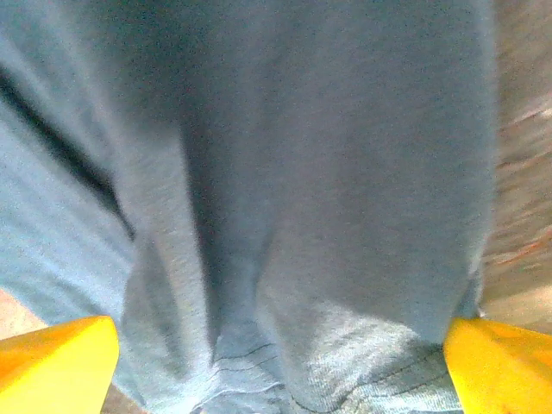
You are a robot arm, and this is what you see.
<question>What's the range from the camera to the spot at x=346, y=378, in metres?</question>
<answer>0.107 m</answer>
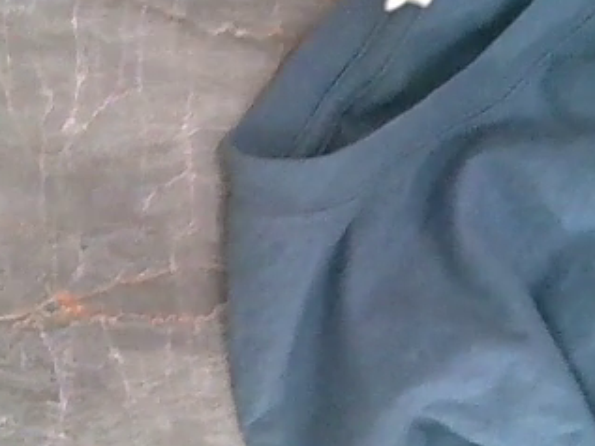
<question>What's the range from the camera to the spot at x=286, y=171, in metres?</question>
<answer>0.232 m</answer>
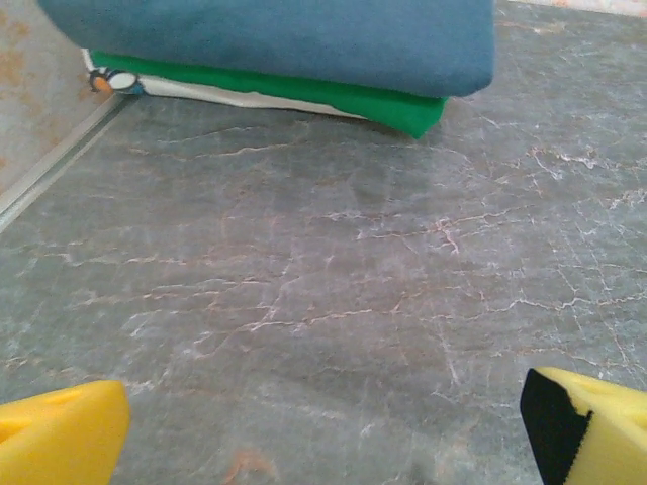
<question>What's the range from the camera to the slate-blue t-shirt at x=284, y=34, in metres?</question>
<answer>0.187 m</answer>
